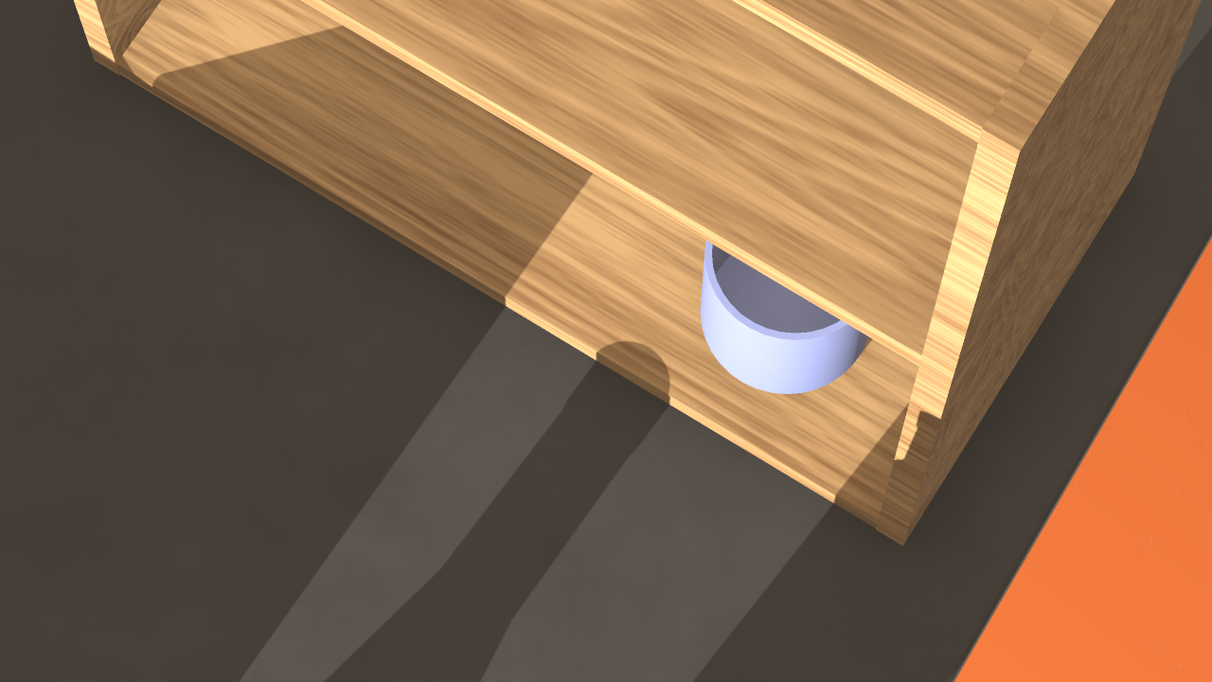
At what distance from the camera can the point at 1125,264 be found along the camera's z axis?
1.740 m

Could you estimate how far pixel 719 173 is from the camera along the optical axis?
1.479m

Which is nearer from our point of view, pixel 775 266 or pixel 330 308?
pixel 775 266

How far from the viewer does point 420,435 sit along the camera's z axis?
5.634ft

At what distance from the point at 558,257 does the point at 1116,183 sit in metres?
0.245

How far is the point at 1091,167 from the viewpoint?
151.0 cm

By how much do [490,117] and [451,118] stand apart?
0.68 inches

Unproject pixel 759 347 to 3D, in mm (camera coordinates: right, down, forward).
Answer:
(65, 3, 1651)

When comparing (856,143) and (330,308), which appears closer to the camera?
(856,143)

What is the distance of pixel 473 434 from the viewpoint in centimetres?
171.7

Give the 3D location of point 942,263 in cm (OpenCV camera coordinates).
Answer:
(12.5, -2.9, 146.8)

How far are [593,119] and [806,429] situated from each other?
10.49 inches

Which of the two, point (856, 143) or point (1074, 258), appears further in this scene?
point (1074, 258)

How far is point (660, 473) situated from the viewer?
1712 mm

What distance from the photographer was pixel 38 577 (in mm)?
1699

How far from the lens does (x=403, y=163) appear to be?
1.739m

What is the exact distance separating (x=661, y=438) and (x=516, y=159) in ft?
0.459

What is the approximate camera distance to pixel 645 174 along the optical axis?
58.21 inches

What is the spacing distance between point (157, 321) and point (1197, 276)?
3.728 ft

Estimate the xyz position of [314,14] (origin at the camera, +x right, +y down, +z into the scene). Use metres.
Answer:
(-0.130, -0.146, 1.760)

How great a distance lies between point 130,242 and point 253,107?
3.18 inches
